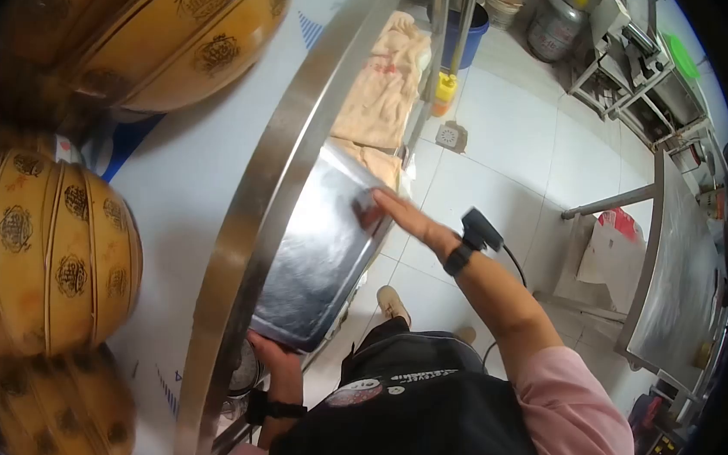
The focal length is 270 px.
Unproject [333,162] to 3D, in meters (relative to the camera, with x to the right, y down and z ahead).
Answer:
(-0.052, -0.116, 0.458)

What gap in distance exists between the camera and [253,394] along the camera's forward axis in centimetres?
37.4

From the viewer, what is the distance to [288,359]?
1.244 ft

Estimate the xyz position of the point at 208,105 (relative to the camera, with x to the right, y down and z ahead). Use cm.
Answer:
(-13.4, -10.8, 18.5)

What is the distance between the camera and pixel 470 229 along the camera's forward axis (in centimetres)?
35.5

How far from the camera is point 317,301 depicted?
44.9 cm

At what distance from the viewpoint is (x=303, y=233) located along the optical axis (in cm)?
42.6

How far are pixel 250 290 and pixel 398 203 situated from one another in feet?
0.842

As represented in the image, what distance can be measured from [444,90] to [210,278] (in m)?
1.168

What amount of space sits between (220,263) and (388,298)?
1059mm

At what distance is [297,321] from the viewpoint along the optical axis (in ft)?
1.421

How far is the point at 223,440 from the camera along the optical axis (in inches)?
11.97

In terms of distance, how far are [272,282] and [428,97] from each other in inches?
39.19

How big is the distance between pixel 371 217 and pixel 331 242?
0.089 meters

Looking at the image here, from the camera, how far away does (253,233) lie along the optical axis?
177 mm

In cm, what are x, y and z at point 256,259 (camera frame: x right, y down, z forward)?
(-8.1, 2.4, 18.9)

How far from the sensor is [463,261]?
34.1cm
